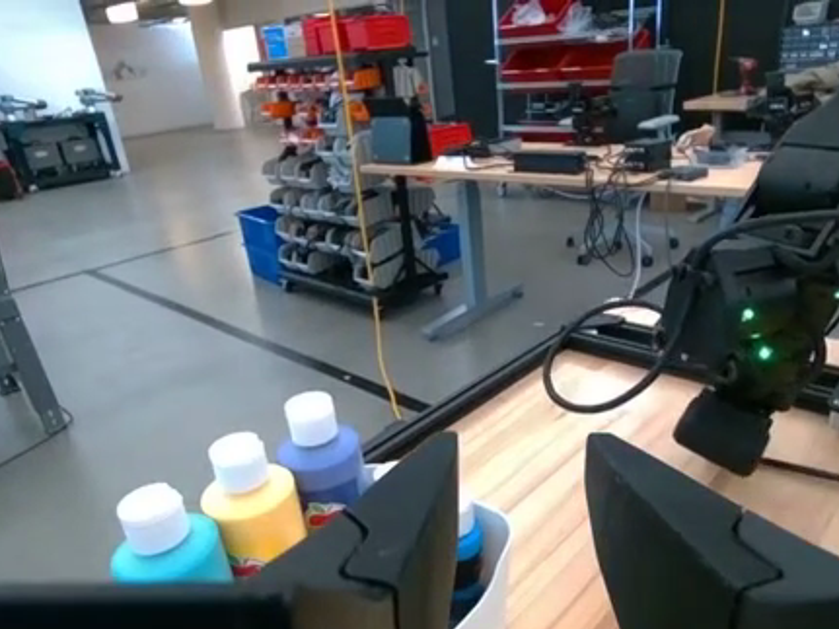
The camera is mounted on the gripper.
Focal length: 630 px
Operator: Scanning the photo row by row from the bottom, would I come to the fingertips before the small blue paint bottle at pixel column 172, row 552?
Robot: No.
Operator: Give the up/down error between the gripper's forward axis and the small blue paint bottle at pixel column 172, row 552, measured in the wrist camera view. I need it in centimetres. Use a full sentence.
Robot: The end-effector-frame vertical offset from the gripper line to the small blue paint bottle at pixel column 172, row 552 comes out to 13.1 cm down.
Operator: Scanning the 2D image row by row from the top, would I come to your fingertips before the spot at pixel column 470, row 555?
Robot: Yes.
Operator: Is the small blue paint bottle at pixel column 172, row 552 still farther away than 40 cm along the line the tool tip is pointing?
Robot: No.
